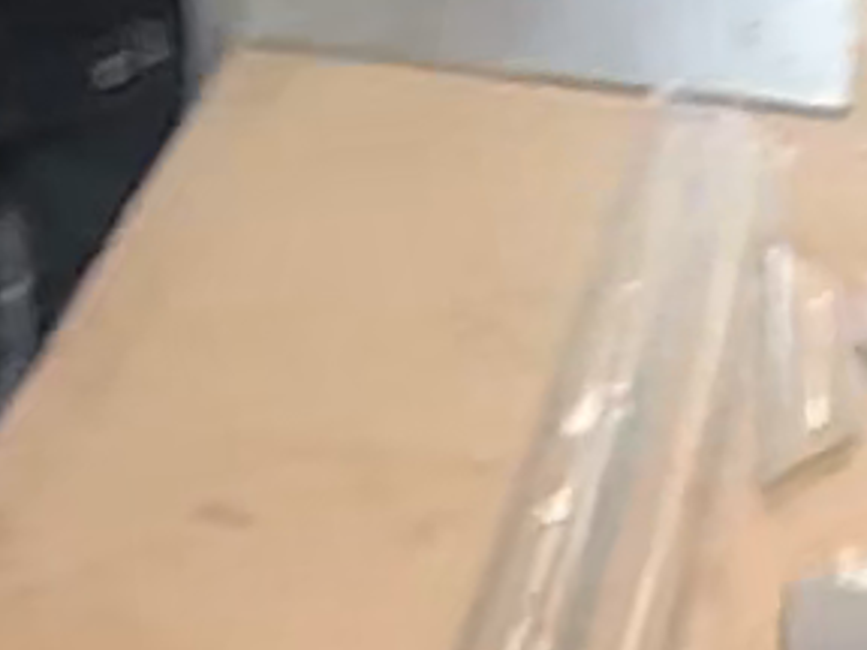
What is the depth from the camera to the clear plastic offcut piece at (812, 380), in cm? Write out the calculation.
Opposite edges: (780, 244), (786, 481)
Actual span parallel to the image plane ≈ 12.1 cm
Span in pixels = √((786 − 780)² + (481 − 244)²) = 237 px
Focal length ≈ 1840 px
Depth = focal length × actual span ÷ span in pixels = 1840 × 12.1 ÷ 237 = 93.9 cm
